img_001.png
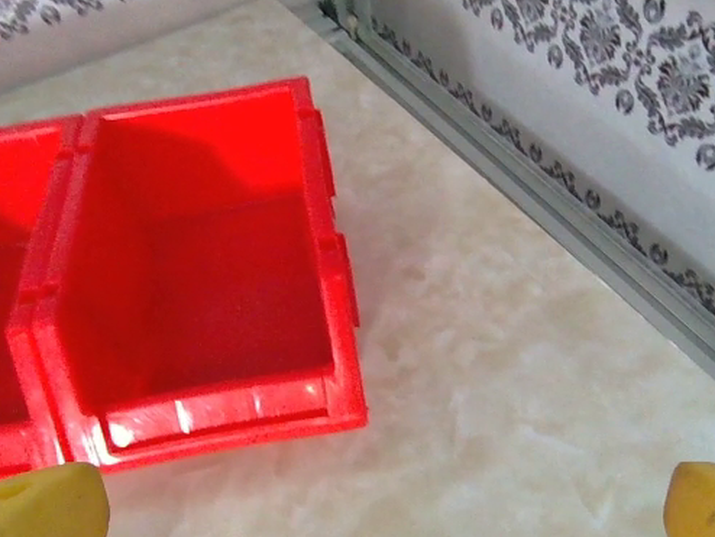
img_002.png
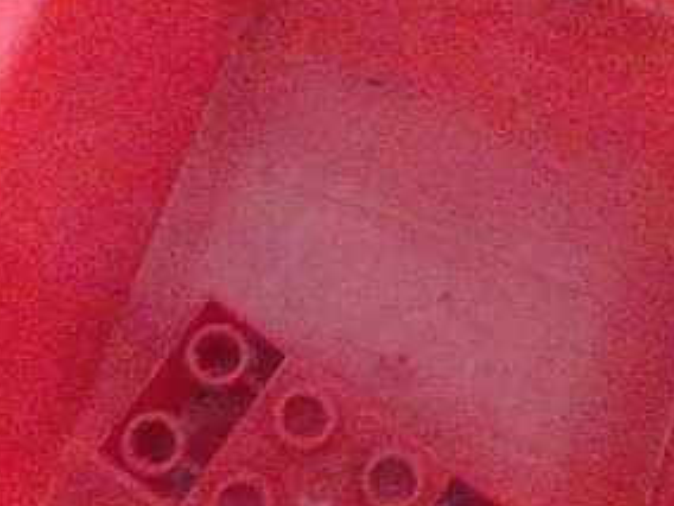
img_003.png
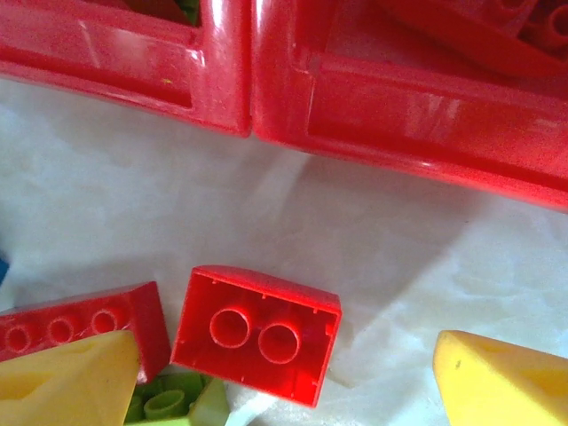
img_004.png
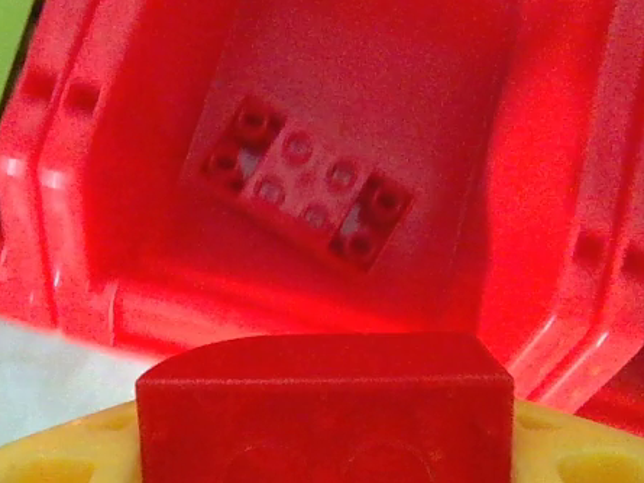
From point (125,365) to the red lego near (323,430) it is 139 millimetres.
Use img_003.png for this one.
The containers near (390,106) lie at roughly 82 millimetres from the camera.
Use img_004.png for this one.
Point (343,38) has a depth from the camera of 199 millimetres.
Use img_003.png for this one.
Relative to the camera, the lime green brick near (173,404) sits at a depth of 115 millimetres.
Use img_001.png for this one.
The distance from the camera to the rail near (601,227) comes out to 364 millimetres.
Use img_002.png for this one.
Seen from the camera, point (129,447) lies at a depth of 141 millimetres.
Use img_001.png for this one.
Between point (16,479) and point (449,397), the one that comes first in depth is point (16,479).
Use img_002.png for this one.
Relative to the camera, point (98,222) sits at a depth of 134 millimetres.
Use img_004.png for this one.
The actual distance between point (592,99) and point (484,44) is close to 86 millimetres.
